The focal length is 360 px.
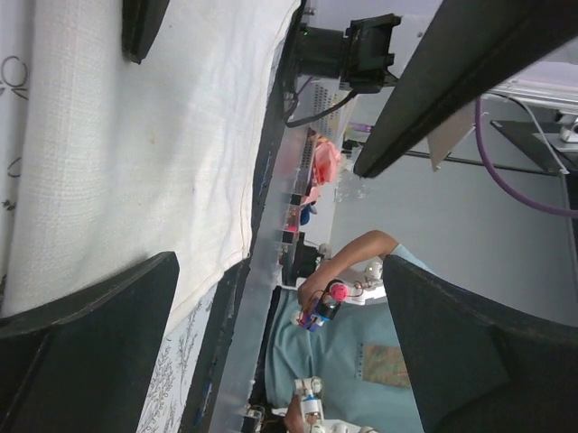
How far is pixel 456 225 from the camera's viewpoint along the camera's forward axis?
9.430ft

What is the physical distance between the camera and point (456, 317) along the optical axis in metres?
0.09

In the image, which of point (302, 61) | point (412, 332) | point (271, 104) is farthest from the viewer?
point (302, 61)

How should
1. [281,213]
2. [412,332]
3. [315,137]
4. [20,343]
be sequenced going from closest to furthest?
[20,343], [412,332], [281,213], [315,137]

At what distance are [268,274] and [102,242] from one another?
562 millimetres

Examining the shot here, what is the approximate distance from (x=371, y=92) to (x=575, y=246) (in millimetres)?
3260

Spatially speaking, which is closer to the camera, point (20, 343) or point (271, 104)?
point (20, 343)

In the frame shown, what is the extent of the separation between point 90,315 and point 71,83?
0.198ft

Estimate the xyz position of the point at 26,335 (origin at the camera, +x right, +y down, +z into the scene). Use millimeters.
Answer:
(-47, 21, 64)

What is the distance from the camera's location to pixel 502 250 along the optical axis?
2.81 meters

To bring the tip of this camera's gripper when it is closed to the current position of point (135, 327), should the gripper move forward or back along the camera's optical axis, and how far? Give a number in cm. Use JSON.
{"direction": "back", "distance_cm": 3.9}

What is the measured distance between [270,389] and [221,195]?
91.3 cm

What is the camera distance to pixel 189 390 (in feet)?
0.87

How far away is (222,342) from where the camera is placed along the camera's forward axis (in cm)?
35.1

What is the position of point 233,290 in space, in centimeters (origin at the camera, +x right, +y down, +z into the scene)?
(-5.0, 7.3, 36.4)

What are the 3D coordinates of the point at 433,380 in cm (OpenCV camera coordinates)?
(4.3, 4.6, 10.0)

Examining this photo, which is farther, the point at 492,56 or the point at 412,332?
the point at 412,332

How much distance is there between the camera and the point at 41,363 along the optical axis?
0.07 meters

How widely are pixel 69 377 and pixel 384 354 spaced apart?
41.91 inches

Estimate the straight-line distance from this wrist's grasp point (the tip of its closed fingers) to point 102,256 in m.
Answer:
0.07

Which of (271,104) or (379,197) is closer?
(271,104)

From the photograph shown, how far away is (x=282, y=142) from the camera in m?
0.54

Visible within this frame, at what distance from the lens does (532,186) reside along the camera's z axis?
2956 millimetres

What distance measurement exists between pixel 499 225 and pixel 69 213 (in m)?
3.33

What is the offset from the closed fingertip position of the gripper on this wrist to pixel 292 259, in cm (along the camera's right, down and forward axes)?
(3.0, 9.3, 84.7)

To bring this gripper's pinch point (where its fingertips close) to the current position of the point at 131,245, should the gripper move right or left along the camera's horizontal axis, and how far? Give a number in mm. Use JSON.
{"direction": "left", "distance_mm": 58}

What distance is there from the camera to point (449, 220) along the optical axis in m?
2.88
